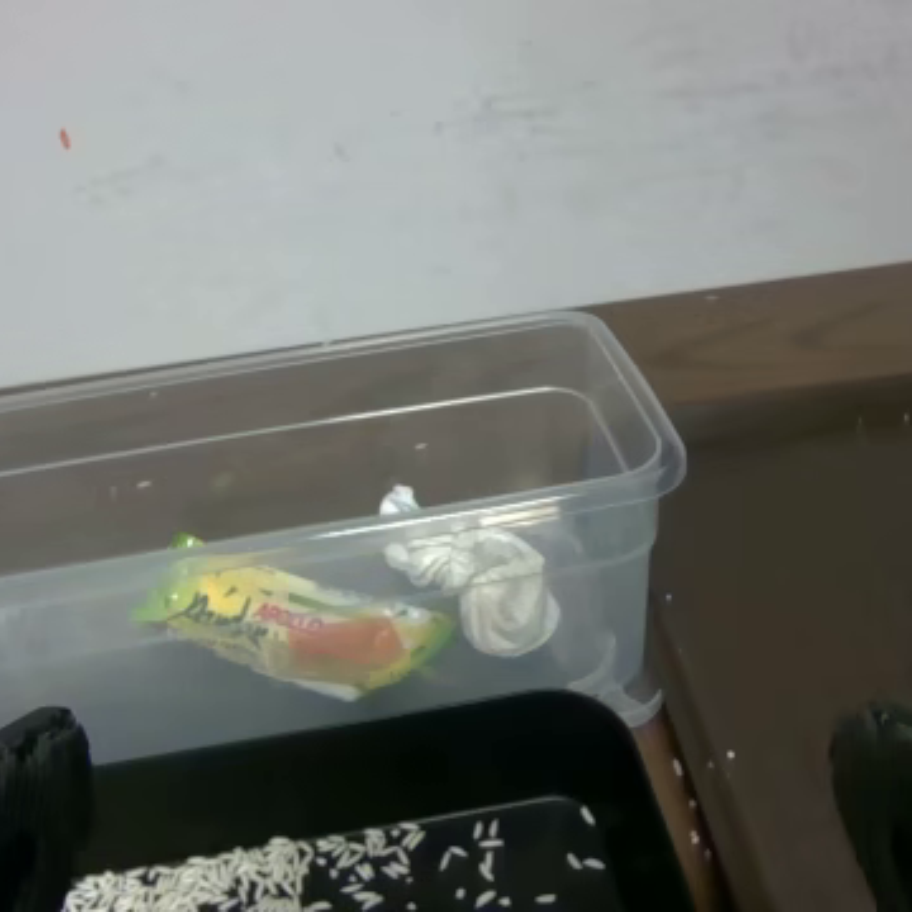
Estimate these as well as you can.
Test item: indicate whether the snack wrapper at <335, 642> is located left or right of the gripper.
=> left
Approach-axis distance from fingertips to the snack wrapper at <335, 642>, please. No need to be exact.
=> 140 mm
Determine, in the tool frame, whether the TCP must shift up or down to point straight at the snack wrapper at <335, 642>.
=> down
